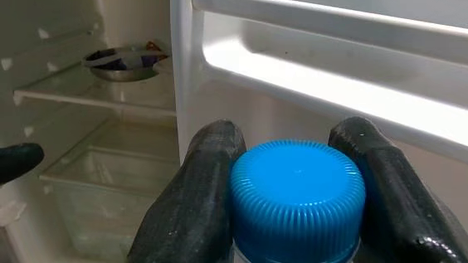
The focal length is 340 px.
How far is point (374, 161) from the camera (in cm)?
7.2
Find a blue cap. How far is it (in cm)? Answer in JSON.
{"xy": [297, 191], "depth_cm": 6.6}
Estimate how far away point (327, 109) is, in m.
0.172
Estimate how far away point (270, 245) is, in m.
0.064
